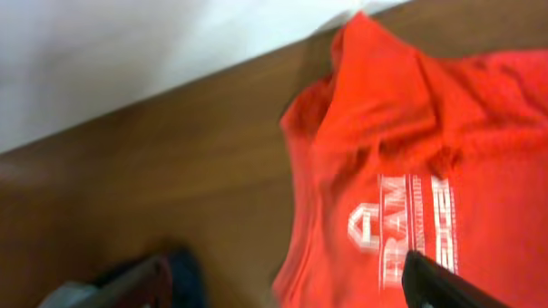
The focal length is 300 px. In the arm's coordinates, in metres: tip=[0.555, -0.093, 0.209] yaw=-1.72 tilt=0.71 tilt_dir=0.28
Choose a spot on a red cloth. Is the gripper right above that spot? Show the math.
Red cloth: at (432, 141)
Where the gripper would land: (360, 233)
Error right in the image ≈ 0.070 m
Error up in the image ≈ 0.087 m
Image right, in the arm's axes = (cos(yaw), sin(yaw)) = (cos(-1.72), sin(-1.72)) = (-0.149, -0.989)
Image up, in the arm's axes = (-sin(yaw), cos(yaw)) = (0.989, -0.149)
Move = error right · image right + error up · image up = 0.070 · (-0.149, -0.989) + 0.087 · (0.989, -0.149) = (0.076, -0.082) m
New position = tip + move = (0.555, -0.093) + (0.076, -0.082) = (0.631, -0.175) m
Length of the move = √(0.076² + (-0.082)²) = 0.112 m
Lined up (within 0.02 m)? 0.112 ≥ 0.02, so no
